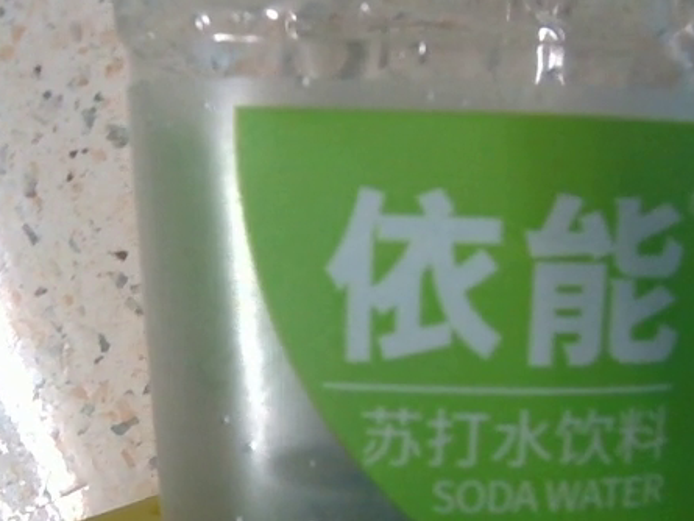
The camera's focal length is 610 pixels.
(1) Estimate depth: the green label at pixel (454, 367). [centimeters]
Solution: about 4.8 centimetres
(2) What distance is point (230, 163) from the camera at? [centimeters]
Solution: about 4.9 centimetres
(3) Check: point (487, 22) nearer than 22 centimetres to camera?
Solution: yes
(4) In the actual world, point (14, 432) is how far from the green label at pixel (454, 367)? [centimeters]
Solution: about 8.9 centimetres
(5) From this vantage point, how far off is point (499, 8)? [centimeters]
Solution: about 9.7 centimetres
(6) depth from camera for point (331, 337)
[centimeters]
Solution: about 4.9 centimetres
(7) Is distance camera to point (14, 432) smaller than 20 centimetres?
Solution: yes
